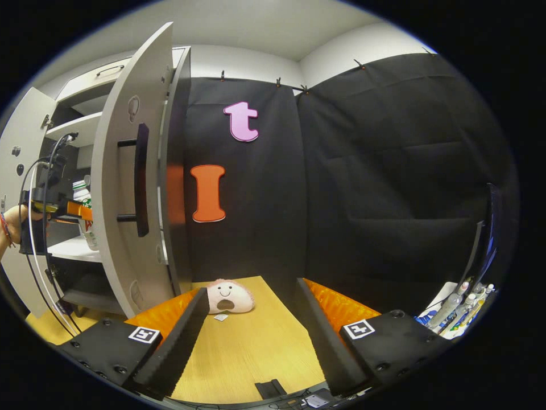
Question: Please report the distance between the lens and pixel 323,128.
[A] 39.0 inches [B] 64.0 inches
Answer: A

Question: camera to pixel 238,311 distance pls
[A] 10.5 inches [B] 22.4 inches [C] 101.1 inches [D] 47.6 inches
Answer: B

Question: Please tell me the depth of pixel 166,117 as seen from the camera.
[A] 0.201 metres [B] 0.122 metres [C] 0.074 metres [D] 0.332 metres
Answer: D

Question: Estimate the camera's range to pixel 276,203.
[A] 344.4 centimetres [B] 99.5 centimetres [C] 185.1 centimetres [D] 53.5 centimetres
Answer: B

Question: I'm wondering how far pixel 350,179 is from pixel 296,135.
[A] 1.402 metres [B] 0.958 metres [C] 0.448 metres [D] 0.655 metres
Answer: C

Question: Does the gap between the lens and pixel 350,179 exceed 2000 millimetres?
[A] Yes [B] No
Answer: B

